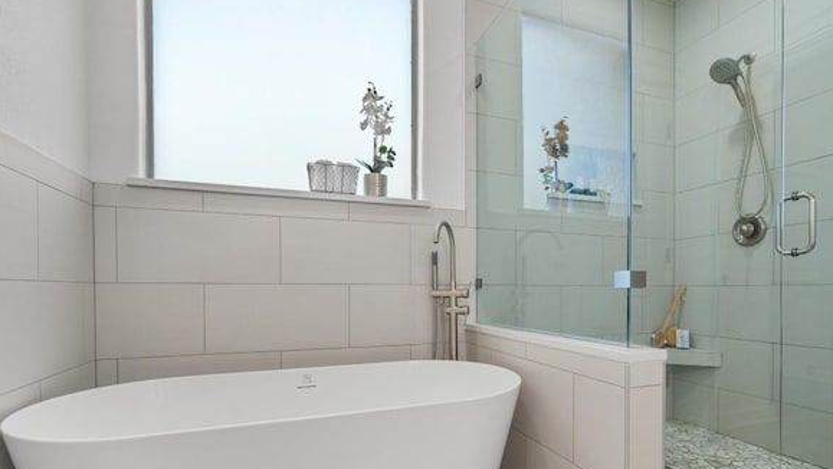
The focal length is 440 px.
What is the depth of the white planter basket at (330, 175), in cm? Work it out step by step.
Edges: (307, 175), (358, 179)
Physical size ≈ 23.0 cm
Size in pixels = √((358 - 307)² + (179 - 175)²) = 51 px
Depth = focal length · physical size / size in pixels = 440 · 23.0 / 51 = 198.4 cm
